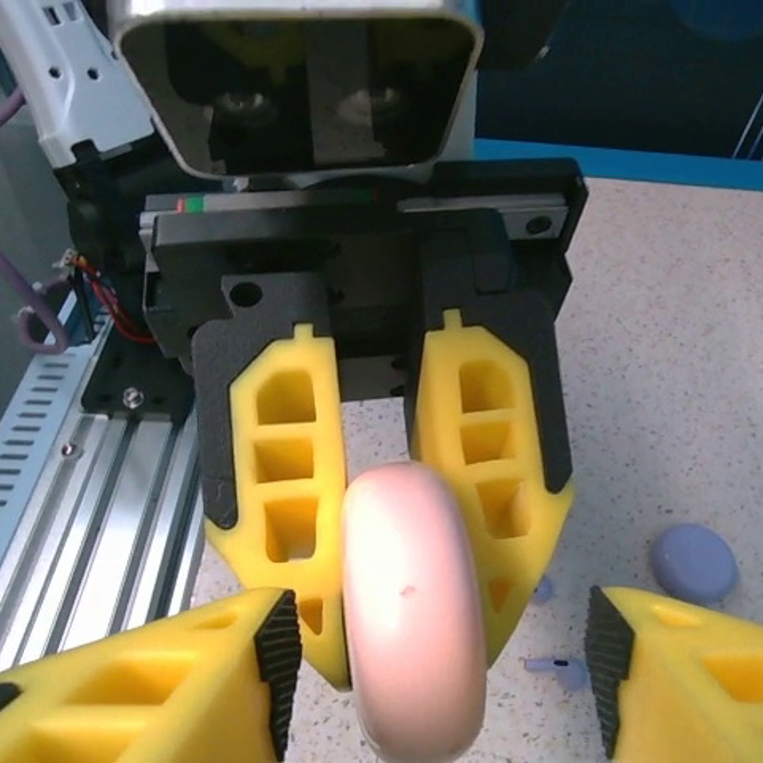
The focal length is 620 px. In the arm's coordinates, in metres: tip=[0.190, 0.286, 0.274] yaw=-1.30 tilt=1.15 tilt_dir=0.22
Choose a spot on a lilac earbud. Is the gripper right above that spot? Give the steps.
Lilac earbud: pixel (561, 670)
Spot straight below the gripper: (442, 619)
Offset right in the picture ≈ 0.095 m
Offset up in the picture ≈ 0.064 m (measured in the arm's xy plane; from this camera angle, the point appears below the landing spot)
Picture right, in the arm's axes = (cos(yaw), sin(yaw)) = (cos(-1.30), sin(-1.30)) = (0.267, -0.964)
Picture up, in the arm's axes = (-sin(yaw), cos(yaw)) = (0.964, 0.267)
Move = offset right · picture right + offset up · picture up = 0.095 · (0.267, -0.964) + 0.064 · (0.964, 0.267) = (0.087, -0.074) m
Goal = tip + move = (0.190, 0.286) + (0.087, -0.074) = (0.277, 0.212) m
Distance to move = √(0.087² + (-0.074)²) = 0.114 m
Lined up (within 0.02 m)? 0.114 ≥ 0.02, so no
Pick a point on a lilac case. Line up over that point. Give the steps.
Lilac case: pixel (692, 561)
Spot straight below the gripper: (442, 619)
Offset right in the picture ≈ 0.180 m
Offset up in the picture ≈ 0.124 m
Picture right, in the arm's axes = (cos(yaw), sin(yaw)) = (cos(-1.30), sin(-1.30)) = (0.267, -0.964)
Picture up, in the arm's axes = (-sin(yaw), cos(yaw)) = (0.964, 0.267)
Move = offset right · picture right + offset up · picture up = 0.180 · (0.267, -0.964) + 0.124 · (0.964, 0.267) = (0.168, -0.140) m
Goal = tip + move = (0.190, 0.286) + (0.168, -0.140) = (0.358, 0.146) m
Distance to move = √(0.168² + (-0.140)²) = 0.219 m
Already lined up (within 0.02 m)? 0.219 ≥ 0.02, so no
